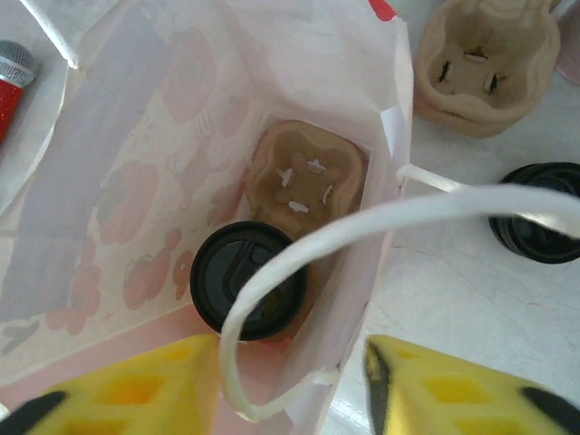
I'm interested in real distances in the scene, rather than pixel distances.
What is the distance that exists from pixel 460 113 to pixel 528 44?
0.280 feet

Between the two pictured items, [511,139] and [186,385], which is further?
[511,139]

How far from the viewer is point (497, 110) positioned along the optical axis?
290 millimetres

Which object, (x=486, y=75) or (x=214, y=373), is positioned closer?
(x=214, y=373)

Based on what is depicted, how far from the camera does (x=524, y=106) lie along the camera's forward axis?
0.286m

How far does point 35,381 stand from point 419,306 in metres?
0.322

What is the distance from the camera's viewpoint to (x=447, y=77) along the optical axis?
1.094 feet

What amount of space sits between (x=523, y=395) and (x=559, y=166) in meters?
0.322

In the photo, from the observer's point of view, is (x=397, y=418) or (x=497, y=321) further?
(x=497, y=321)

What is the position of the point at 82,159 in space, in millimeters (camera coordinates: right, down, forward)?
(-97, -28, 169)

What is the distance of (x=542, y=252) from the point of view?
0.319 metres

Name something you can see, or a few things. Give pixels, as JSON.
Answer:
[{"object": "white loop handle", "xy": [272, 272]}, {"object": "takeout coffee", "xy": [237, 288]}]

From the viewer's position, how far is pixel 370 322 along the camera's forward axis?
0.370 meters

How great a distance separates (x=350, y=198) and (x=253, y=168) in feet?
0.332

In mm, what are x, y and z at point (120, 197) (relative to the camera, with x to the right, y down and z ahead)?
(-98, -13, 209)

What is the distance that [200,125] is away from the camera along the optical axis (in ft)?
0.816

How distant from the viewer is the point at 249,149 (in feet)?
1.150

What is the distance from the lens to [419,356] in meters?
0.077
